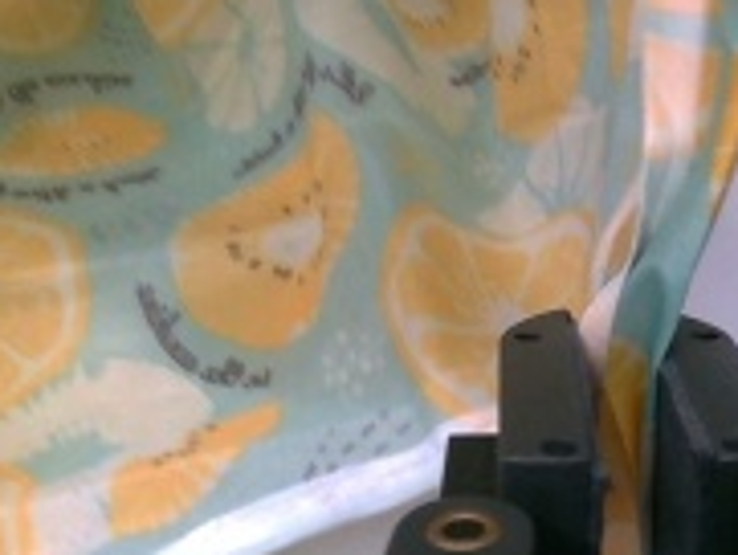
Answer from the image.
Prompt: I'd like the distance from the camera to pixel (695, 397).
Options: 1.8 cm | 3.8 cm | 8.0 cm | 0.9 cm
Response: 8.0 cm

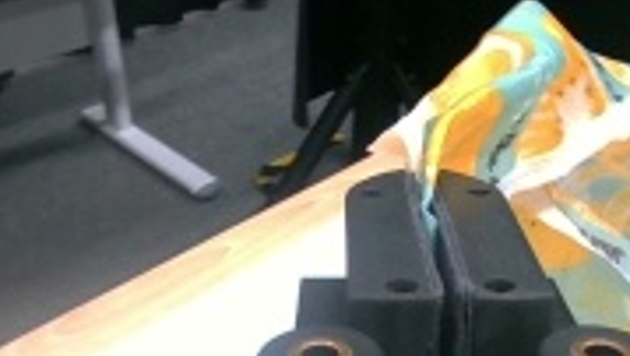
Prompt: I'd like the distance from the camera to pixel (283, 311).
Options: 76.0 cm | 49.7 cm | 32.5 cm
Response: 49.7 cm

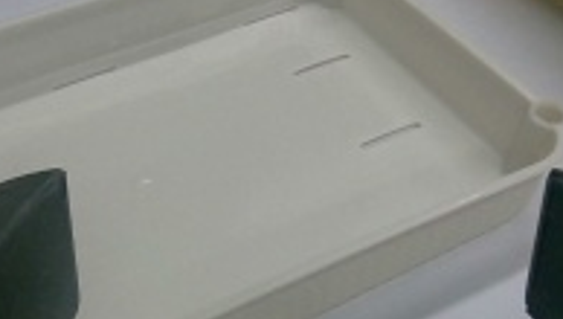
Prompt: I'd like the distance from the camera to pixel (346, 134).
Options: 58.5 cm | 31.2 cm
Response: 31.2 cm

